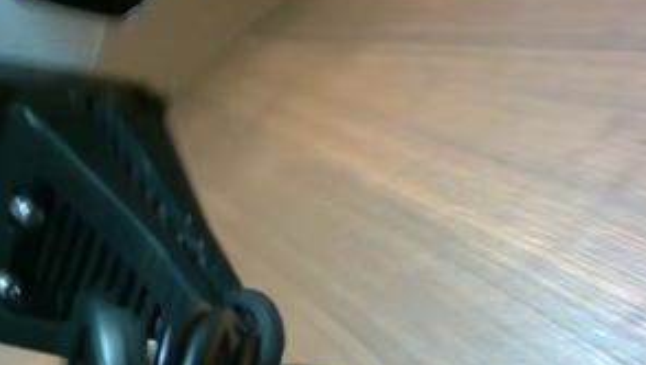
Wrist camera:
more distant of point [225, 47] / point [201, 280] = point [225, 47]
point [524, 183] distance from lens (inches) = 16.7
point [18, 152] observed depth (inches) = 5.8
point [524, 183] to point [387, 187] dist (inches) = 3.9
proximity winner point [387, 187] vs point [611, 166] = point [611, 166]
